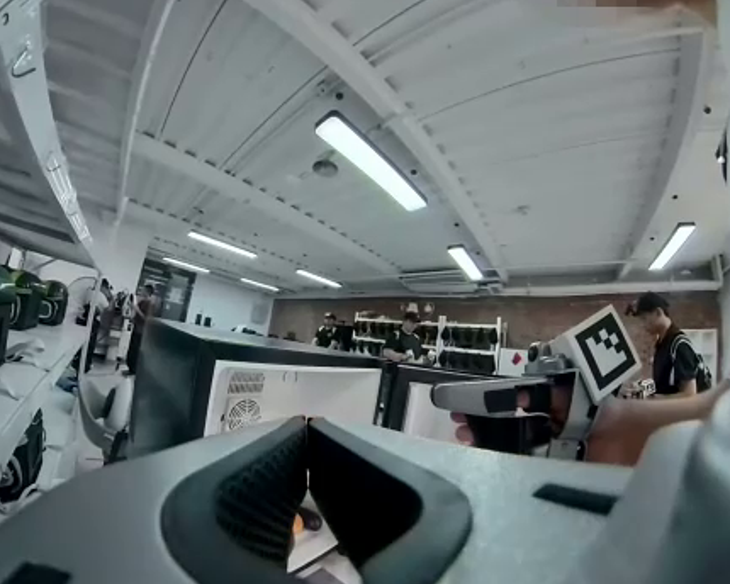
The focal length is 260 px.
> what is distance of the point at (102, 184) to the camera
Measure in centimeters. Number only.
84.6
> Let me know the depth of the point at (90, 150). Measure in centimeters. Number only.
59.9
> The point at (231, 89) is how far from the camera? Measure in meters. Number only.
1.408
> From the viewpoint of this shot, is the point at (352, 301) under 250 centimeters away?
no
